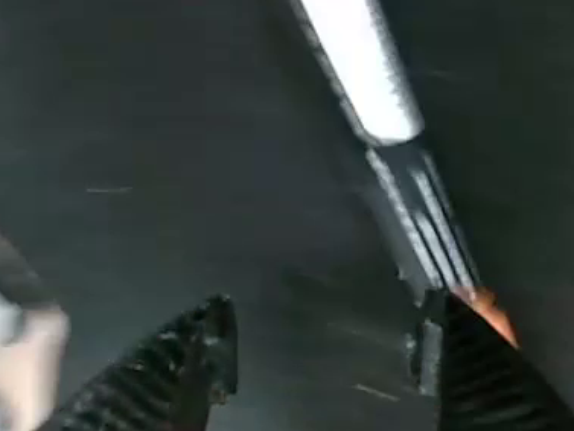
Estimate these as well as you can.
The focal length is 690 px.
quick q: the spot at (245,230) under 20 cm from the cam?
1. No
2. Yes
2.
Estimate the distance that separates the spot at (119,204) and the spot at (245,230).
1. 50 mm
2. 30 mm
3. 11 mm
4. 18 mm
2.
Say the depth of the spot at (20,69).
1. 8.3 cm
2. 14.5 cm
2.
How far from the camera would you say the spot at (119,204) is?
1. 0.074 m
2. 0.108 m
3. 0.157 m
3.
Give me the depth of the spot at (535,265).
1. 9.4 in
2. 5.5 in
2.
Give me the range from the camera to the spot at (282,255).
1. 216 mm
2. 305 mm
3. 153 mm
3.
